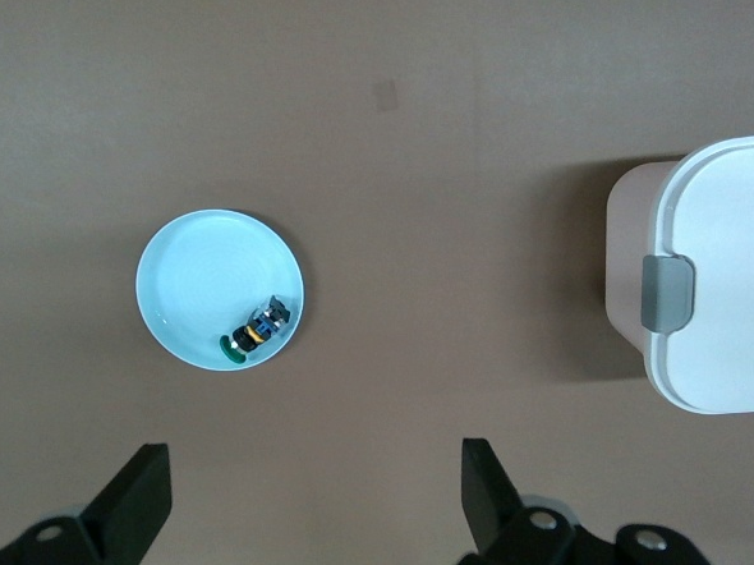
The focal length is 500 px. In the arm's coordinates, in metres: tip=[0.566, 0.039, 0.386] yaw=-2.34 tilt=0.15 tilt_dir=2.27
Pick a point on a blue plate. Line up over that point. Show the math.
Blue plate: at (187, 272)
Spot straight below the gripper: (346, 236)
Error right in the picture ≈ -0.179 m
Error up in the picture ≈ -0.037 m
Picture right, in the arm's axes = (cos(yaw), sin(yaw)) = (cos(-2.34), sin(-2.34)) = (-0.696, -0.718)
Picture up, in the arm's axes = (-sin(yaw), cos(yaw)) = (0.718, -0.696)
Move = error right * picture right + error up * picture up = -0.179 * (-0.696, -0.718) + (-0.037) * (0.718, -0.696) = (0.098, 0.154) m
Target = tip + move = (0.566, 0.039) + (0.098, 0.154) = (0.664, 0.193) m
Distance to move = sqrt(0.098^2 + 0.154^2) = 0.183 m
Lined up before moving (within 0.02 m)? 0.183 >= 0.02, so no
